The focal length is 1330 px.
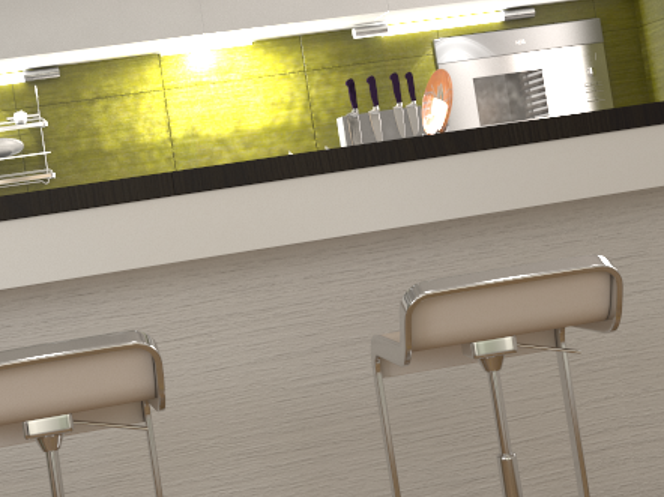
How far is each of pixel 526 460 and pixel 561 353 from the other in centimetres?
57

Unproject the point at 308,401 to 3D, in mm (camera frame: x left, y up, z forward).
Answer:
(56, -357, 3147)

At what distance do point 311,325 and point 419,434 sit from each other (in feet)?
1.21

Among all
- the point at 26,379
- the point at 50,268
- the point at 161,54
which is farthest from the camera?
the point at 161,54

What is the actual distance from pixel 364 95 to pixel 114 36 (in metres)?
1.00

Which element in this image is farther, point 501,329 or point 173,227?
point 173,227

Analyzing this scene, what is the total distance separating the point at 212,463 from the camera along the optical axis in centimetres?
309

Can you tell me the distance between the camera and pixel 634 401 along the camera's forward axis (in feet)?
11.0

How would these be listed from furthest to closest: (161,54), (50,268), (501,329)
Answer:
(161,54)
(50,268)
(501,329)

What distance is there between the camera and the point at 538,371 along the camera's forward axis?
3286 millimetres

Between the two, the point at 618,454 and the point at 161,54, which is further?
the point at 161,54

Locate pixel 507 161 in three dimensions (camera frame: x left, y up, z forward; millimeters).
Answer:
(-396, 199, 3050)

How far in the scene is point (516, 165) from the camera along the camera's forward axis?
3056mm

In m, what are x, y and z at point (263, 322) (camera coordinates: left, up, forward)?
(0.16, -0.17, 3.12)

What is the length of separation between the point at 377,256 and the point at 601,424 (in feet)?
2.28

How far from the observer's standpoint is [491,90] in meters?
4.96

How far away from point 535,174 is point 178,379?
94 cm

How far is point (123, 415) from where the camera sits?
2.61 m

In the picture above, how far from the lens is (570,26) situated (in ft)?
16.5

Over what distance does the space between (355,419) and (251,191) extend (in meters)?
0.63

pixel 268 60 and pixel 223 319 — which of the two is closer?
pixel 223 319

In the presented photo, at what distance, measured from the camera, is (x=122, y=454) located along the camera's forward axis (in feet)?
9.98

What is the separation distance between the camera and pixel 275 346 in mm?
3128
